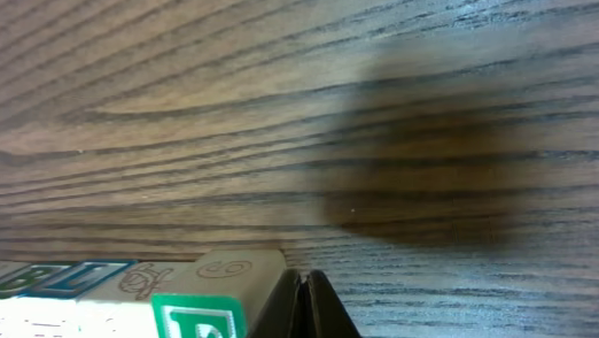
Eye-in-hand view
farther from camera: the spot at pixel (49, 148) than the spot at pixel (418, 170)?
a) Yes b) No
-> a
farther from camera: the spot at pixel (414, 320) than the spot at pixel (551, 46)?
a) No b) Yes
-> b
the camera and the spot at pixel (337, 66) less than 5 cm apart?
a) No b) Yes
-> a
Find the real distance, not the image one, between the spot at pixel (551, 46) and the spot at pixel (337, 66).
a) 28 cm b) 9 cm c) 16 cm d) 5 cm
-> d
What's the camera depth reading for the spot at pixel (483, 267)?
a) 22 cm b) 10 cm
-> b
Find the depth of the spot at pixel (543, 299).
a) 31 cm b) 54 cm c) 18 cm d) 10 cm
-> d
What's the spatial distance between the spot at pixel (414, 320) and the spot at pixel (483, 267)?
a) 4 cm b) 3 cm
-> b
